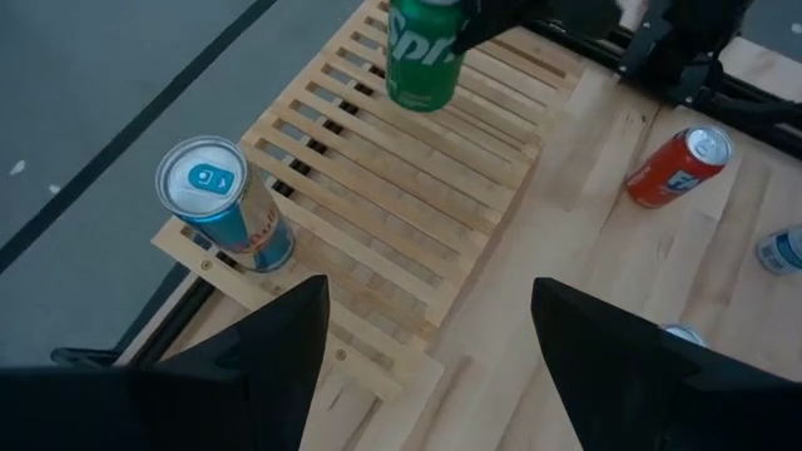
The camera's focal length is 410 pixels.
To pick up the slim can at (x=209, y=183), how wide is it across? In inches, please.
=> About 2.0 inches across.
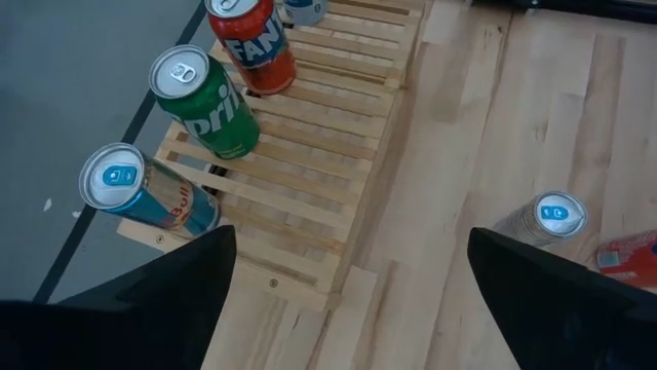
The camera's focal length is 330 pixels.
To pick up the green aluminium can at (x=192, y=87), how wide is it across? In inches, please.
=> About 2.2 inches across.
